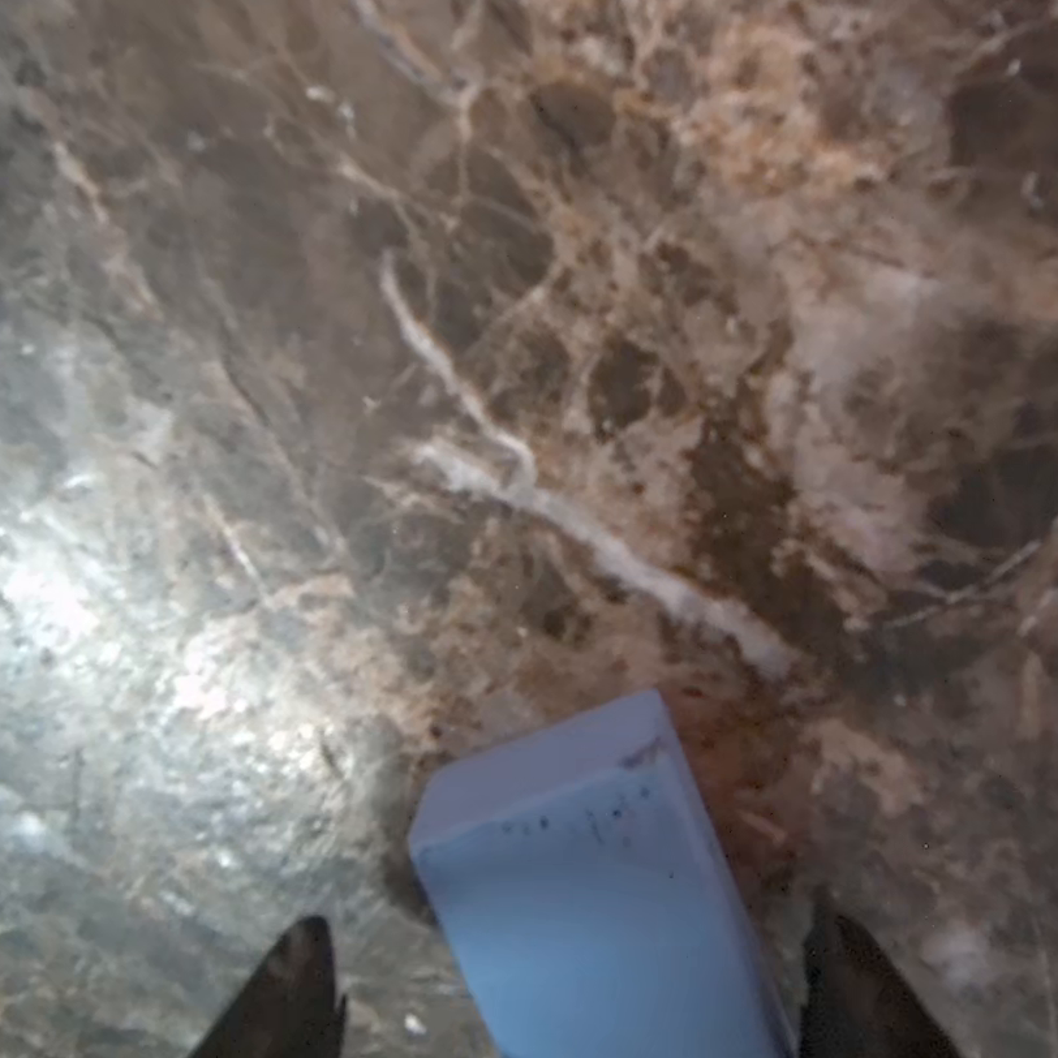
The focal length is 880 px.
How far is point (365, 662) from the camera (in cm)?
10.0
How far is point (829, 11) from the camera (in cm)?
8.6
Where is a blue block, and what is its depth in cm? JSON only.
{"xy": [562, 834], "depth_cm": 8.8}
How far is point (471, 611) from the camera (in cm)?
9.9
